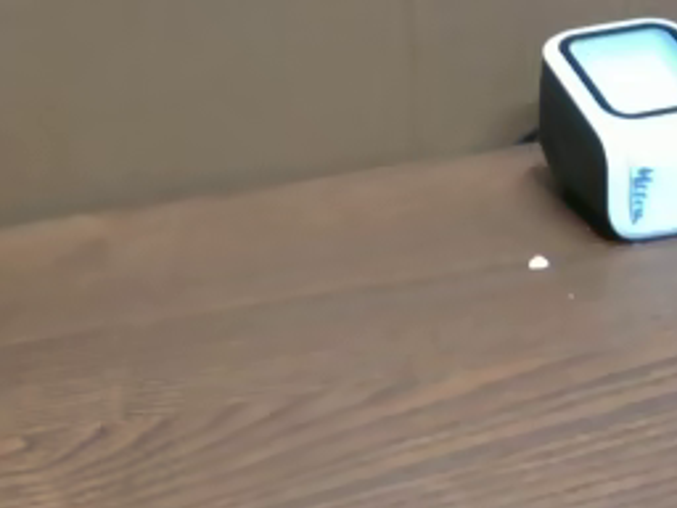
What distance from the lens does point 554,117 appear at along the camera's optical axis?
0.557 meters

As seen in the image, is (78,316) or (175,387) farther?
(78,316)

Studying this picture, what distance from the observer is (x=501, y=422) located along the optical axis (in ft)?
1.255

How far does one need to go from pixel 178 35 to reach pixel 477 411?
0.335 metres

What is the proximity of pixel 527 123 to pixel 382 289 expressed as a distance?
0.232m

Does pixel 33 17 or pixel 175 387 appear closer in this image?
pixel 175 387

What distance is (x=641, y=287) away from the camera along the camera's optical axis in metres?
0.474

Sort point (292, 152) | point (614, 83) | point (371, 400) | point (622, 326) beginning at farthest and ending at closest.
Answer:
1. point (292, 152)
2. point (614, 83)
3. point (622, 326)
4. point (371, 400)

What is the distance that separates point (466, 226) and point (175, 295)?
18.4 centimetres

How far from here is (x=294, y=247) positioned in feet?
1.775

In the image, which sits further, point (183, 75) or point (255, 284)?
point (183, 75)

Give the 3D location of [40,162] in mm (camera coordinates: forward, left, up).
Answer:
(598, 214, 66)

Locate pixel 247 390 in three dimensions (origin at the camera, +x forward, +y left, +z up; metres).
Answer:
(0.413, 0.045, -0.066)

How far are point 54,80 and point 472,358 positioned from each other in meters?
0.344

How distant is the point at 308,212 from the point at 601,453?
0.901ft

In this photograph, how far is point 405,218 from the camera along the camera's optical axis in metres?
0.567

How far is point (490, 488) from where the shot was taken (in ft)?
1.137

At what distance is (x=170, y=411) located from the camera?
0.400 metres

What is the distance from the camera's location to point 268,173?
25.05 inches

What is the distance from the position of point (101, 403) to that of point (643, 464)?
23.9 centimetres

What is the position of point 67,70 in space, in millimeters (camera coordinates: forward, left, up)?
(575, 186, 126)

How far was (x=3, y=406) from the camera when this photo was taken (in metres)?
0.408

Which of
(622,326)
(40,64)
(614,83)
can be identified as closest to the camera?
(622,326)
